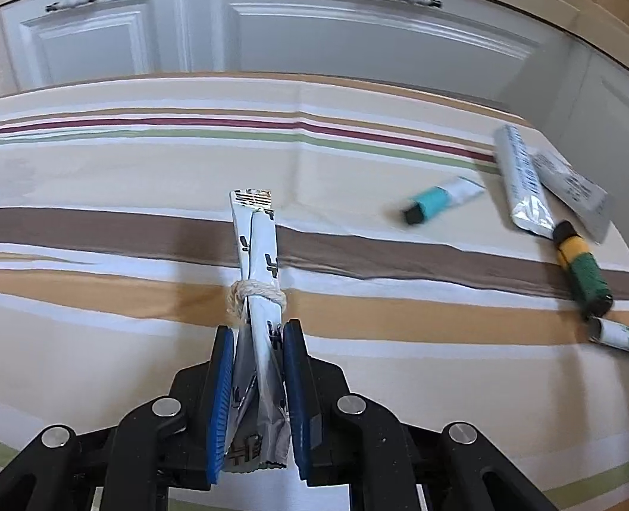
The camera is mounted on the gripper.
[INFO] pixel (529,129) depth estimate: 36.2 centimeters
[INFO] pixel (37,127)-the striped tablecloth @ (15,323) closer to camera: The striped tablecloth @ (15,323)
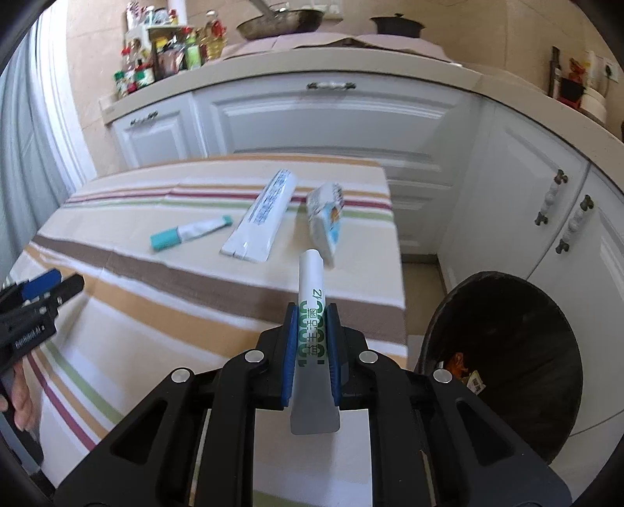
[INFO] pixel (318,371) depth estimate: 10.4 centimeters
[INFO] the teal-capped tube @ (187,233)-pixel (410,165) closer to camera: The teal-capped tube @ (187,233)
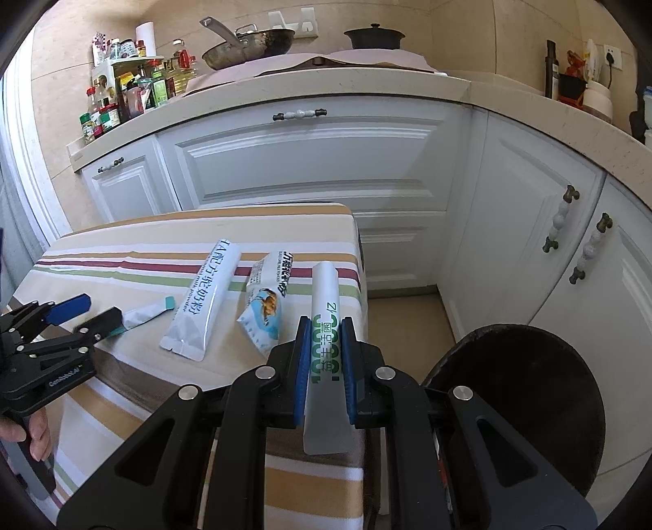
[INFO] the dark bin @ (525,391) depth estimate: 23.1 centimeters
[INFO] the white stick sachet @ (324,294)-the desk @ (285,220) closer to camera: The white stick sachet
